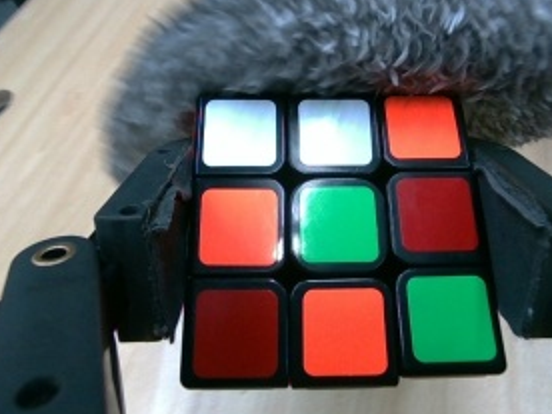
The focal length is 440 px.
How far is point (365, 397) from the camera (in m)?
0.18
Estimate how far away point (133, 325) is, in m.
0.08
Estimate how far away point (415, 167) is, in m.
0.09
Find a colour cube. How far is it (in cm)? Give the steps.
Location: (339, 289)
Edges: (191, 242), (485, 242)
Apparent size = 485 − 191 = 294 px
Physical size ≈ 5.9 cm
Depth = focal length × physical size ÷ apparent size = 440 × 5.9 ÷ 294 = 8.8 cm
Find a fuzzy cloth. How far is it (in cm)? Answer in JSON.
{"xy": [451, 17], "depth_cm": 10.1}
